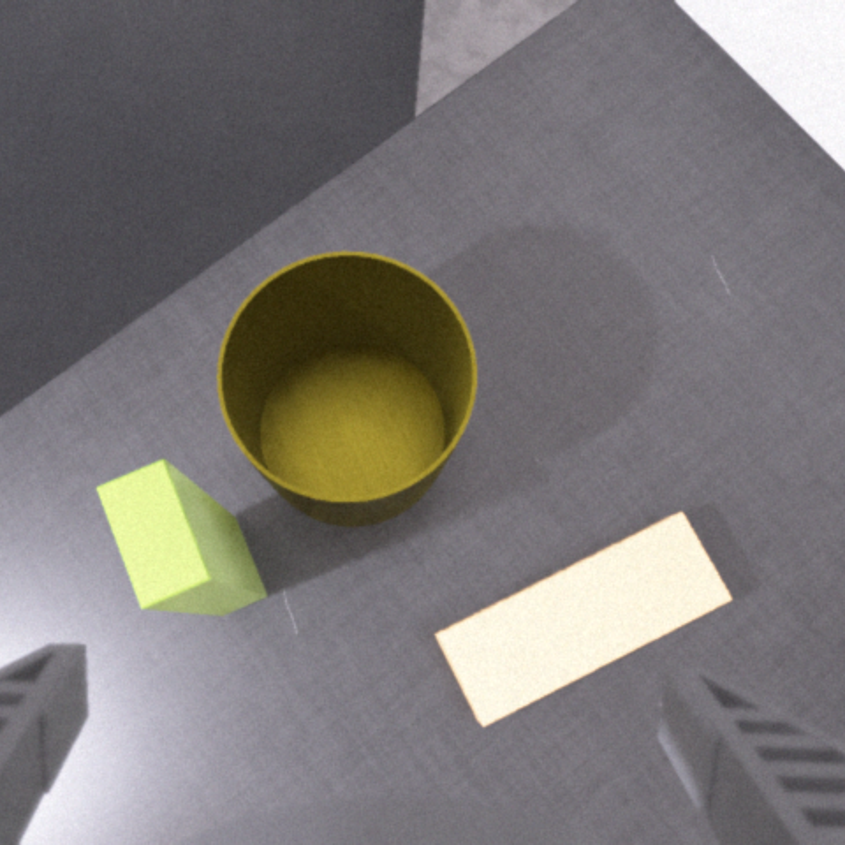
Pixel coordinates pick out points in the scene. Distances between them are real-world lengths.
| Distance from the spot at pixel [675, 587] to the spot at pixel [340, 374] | 214 millimetres |
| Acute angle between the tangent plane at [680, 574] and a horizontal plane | 0 degrees |
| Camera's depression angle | 77 degrees |
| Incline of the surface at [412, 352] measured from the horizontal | 87 degrees |
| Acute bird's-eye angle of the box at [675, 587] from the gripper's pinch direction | 28 degrees |
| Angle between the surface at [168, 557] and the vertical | 90 degrees |
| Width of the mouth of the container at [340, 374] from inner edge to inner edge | 110 millimetres |
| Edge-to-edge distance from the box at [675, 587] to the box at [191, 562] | 94 millimetres |
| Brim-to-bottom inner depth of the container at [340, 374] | 121 millimetres |
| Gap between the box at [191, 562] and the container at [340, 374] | 25 millimetres |
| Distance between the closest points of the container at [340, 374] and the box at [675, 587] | 65 millimetres |
